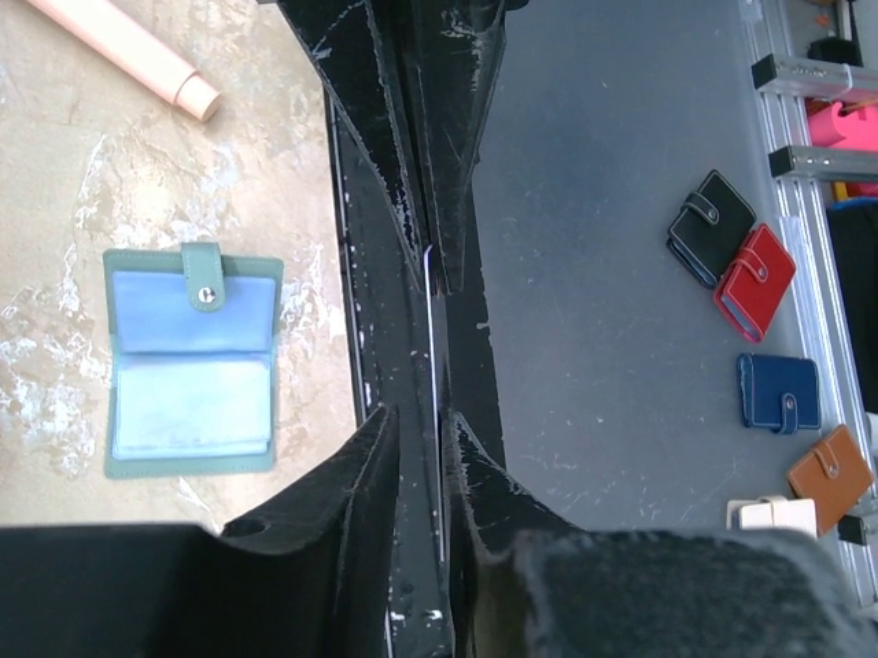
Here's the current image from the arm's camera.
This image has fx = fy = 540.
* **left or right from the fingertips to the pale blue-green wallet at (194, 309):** left
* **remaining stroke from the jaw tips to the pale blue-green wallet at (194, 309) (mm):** 145
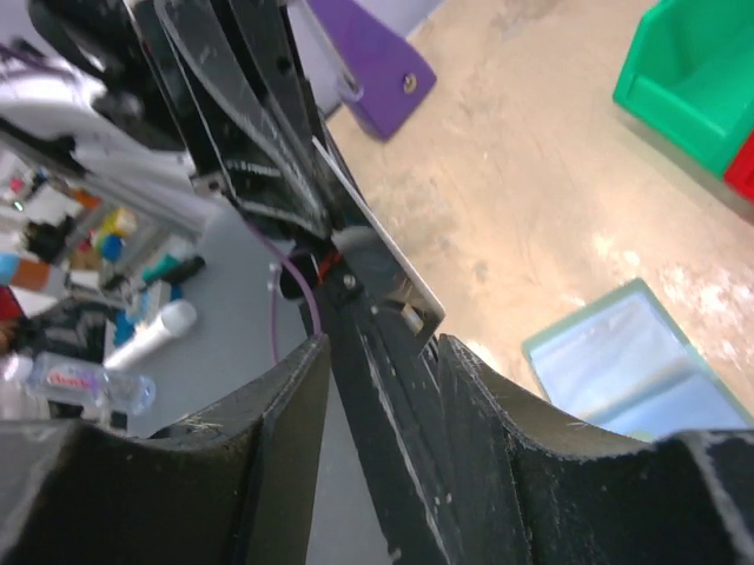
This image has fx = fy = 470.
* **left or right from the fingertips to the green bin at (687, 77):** right
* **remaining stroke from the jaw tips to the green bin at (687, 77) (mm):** 298
